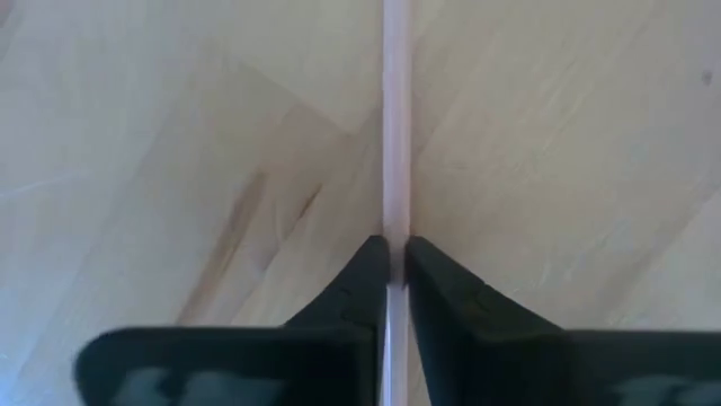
(1) Tell me the distance from the viewpoint to the thin pale pencil at (397,135).
Solution: about 0.096 meters
(2) Checking: how far is the spot at pixel (439,262) from my camera right now?
Solution: about 0.088 meters
(3) Report the depth value at the spot at pixel (211,282).
Solution: about 0.103 meters
